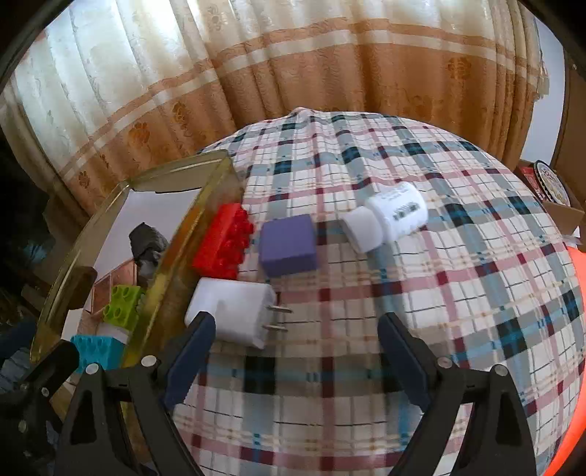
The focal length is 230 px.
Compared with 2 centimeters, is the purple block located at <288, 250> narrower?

No

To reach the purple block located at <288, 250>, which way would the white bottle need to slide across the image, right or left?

left

